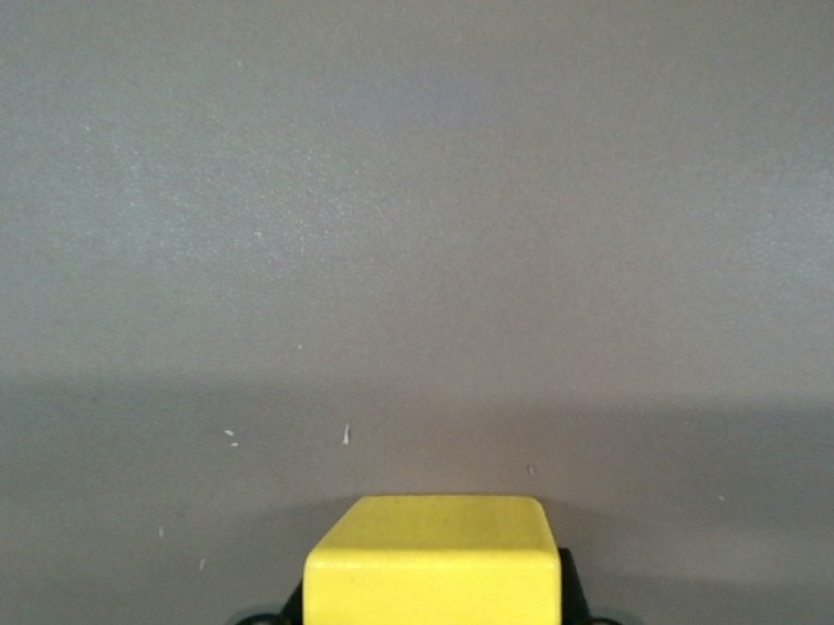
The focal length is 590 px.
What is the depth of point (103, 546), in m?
0.17
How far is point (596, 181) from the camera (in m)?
0.15
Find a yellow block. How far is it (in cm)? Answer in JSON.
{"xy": [432, 590], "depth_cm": 11.1}
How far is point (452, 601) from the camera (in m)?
0.11
